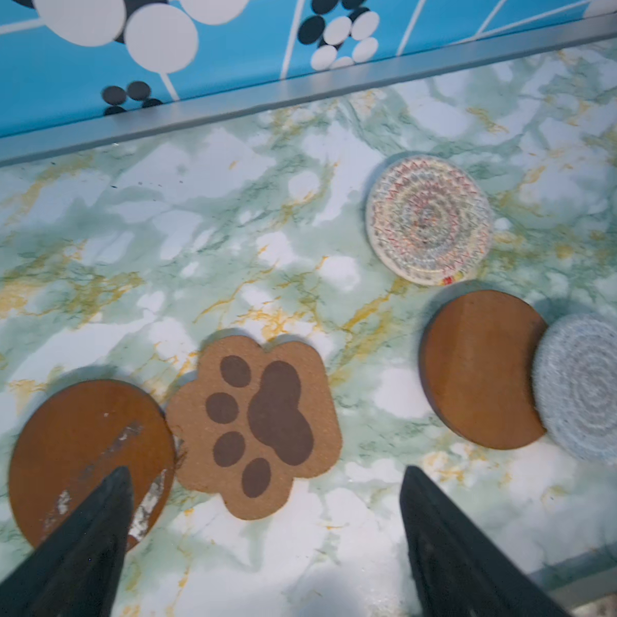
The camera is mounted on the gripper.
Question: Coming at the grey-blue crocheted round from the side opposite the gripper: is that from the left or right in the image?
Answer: right

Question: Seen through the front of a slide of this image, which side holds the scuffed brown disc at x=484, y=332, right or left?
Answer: right

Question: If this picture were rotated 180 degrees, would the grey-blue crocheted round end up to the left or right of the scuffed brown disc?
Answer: left

